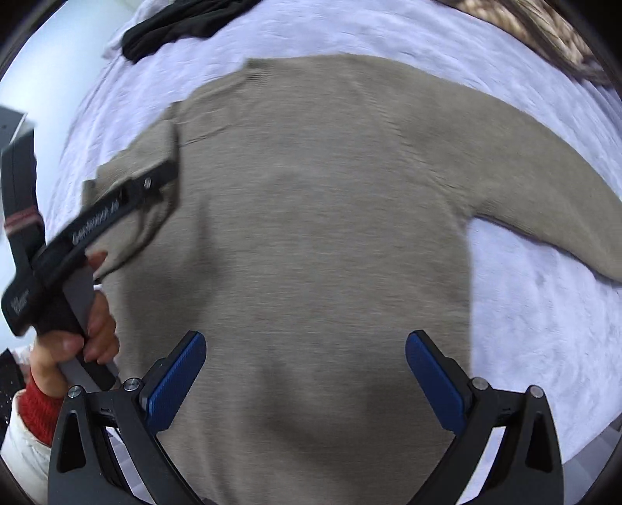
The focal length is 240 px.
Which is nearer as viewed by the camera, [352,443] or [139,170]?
[352,443]

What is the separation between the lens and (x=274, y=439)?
15.1cm

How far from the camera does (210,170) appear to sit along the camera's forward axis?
0.20 metres

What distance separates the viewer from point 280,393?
0.16 meters

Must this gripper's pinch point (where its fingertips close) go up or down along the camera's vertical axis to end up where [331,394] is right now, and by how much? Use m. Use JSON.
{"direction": "down", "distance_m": 0.052}

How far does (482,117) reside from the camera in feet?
0.44

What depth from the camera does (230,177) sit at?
18.8 centimetres

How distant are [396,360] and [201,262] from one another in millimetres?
167

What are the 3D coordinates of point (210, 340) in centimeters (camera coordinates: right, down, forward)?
(-7.8, 6.1, 17.6)

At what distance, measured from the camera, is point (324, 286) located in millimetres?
158

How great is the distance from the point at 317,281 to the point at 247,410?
0.387ft

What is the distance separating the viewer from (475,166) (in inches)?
5.34

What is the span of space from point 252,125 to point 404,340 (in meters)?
0.22

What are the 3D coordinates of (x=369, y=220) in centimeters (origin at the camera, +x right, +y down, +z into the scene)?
(4.2, -3.0, 15.5)

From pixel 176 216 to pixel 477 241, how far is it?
0.25 metres

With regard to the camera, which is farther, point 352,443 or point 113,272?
point 113,272

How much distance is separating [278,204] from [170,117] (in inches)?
8.15

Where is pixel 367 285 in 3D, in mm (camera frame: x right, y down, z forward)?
(39, 13, 150)

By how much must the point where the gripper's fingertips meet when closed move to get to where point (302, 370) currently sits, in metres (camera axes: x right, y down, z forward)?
(-0.004, 0.036, 0.025)

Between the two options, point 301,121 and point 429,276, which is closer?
point 429,276

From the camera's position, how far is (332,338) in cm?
15.1

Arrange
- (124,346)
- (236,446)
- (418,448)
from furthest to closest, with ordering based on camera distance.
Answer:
1. (124,346)
2. (236,446)
3. (418,448)

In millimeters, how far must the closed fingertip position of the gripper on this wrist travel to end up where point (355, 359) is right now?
43

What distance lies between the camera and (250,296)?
17.1 centimetres

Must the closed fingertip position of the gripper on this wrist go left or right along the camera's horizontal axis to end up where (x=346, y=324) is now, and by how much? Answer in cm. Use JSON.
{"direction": "right", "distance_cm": 2.5}

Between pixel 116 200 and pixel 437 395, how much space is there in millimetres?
183

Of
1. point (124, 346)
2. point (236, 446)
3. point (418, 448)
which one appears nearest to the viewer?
point (418, 448)
